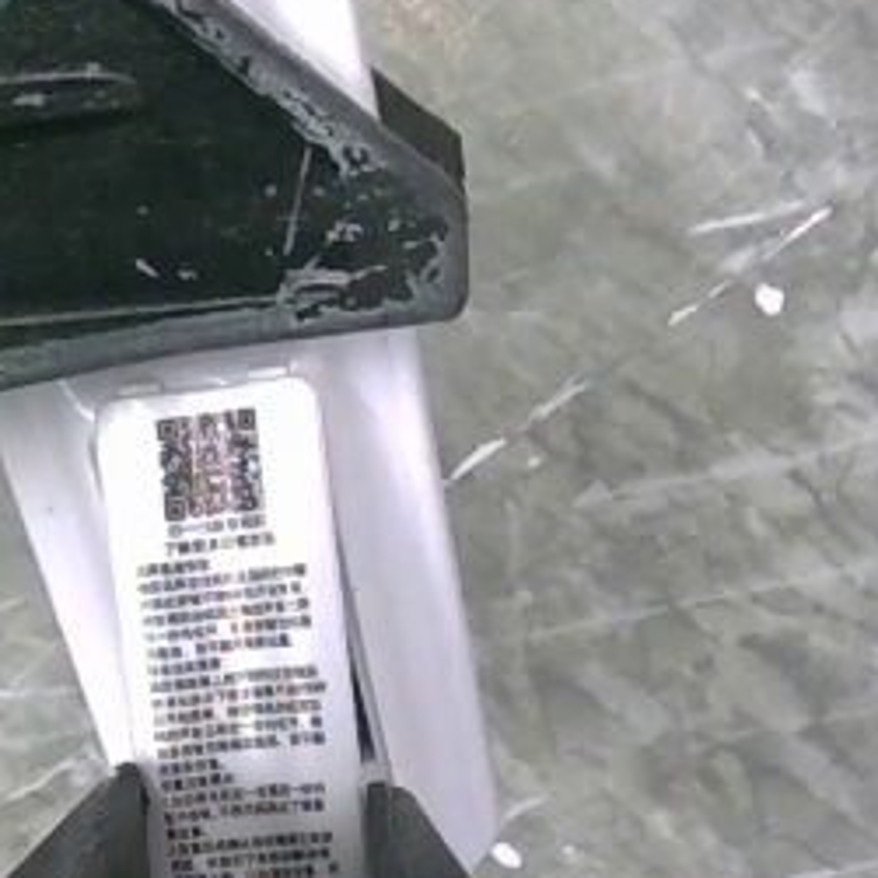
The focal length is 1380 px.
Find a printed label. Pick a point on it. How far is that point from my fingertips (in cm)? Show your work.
Where the fingertips would meet: pixel (252, 810), depth ≈ 14.9 cm
Printed label: pixel (218, 480), depth ≈ 14.4 cm
Ahead = object depth - fingertip depth = 14.4 - 14.9 = -0.5 cm
Right of the fingertips ≈ -0.3 cm
Down from the fingertips ≈ -3.5 cm
Distance = sqrt(ahead^2 + right^2 + down^2) = sqrt((-0.5)^2 + (-0.3)^2 + (-3.5)^2) = 3.5 cm
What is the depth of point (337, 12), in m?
0.131
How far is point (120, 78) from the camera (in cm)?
12.1
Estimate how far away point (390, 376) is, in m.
0.148
